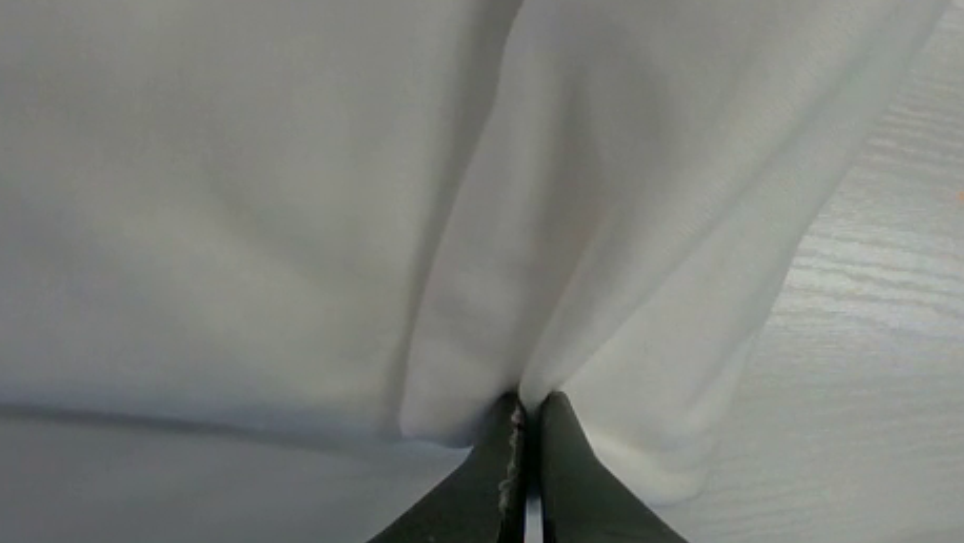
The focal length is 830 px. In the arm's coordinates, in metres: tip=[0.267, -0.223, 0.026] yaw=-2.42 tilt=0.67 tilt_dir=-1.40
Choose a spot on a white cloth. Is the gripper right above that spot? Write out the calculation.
White cloth: at (369, 116)
Going straight down, the gripper lands at: (516, 398)
Offset right in the picture ~ -0.022 m
Offset up in the picture ~ 0.051 m
Picture right, in the arm's axes = (cos(yaw), sin(yaw)) = (cos(-2.42), sin(-2.42)) = (-0.751, -0.661)
Picture up, in the arm's axes = (-sin(yaw), cos(yaw)) = (0.661, -0.751)
Move = offset right * picture right + offset up * picture up = -0.022 * (-0.751, -0.661) + 0.051 * (0.661, -0.751) = (0.050, -0.024) m
Target = tip + move = (0.267, -0.223) + (0.050, -0.024) = (0.317, -0.247) m
Distance to move = sqrt(0.050**2 + (-0.024)**2) = 0.055 m
Lined up (within 0.02 m)? 0.055 >= 0.02, so no
